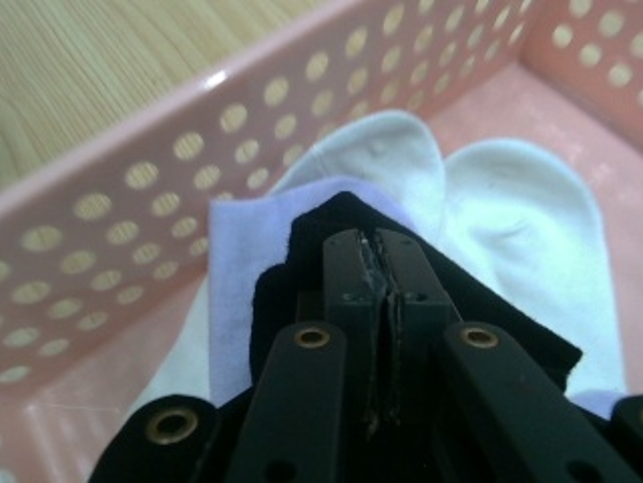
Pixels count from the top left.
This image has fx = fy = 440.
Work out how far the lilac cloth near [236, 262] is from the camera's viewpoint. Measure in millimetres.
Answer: 144 millimetres
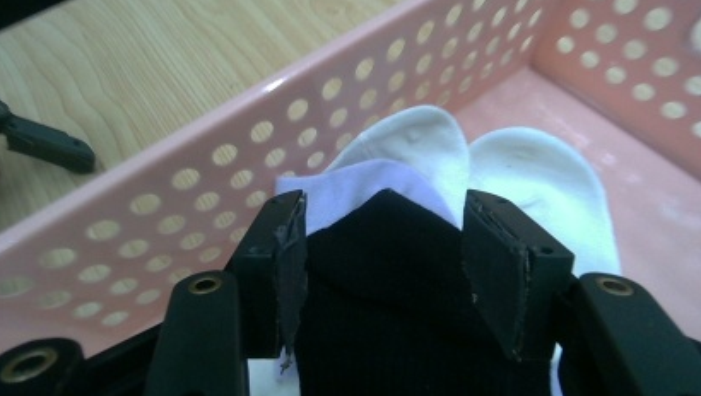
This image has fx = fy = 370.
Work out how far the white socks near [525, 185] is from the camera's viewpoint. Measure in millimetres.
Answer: 173 millimetres
